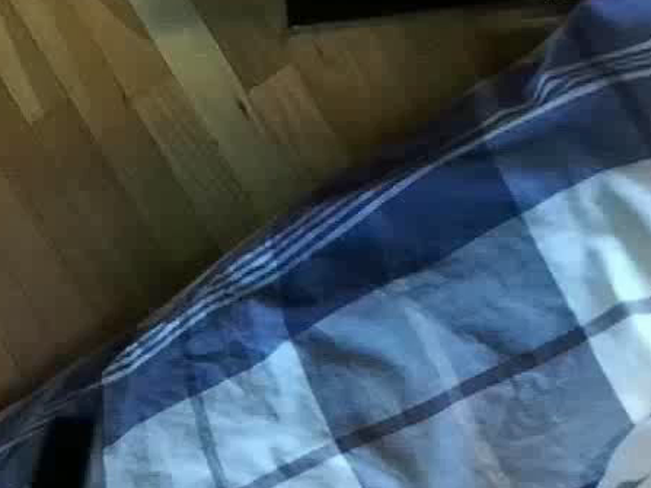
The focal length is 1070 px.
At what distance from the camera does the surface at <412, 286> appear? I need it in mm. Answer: 646 millimetres
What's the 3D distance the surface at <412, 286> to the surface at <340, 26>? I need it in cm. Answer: 64 centimetres
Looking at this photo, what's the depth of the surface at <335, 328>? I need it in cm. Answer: 66 centimetres
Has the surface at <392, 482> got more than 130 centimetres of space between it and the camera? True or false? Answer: false
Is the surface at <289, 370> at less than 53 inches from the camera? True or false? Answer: true
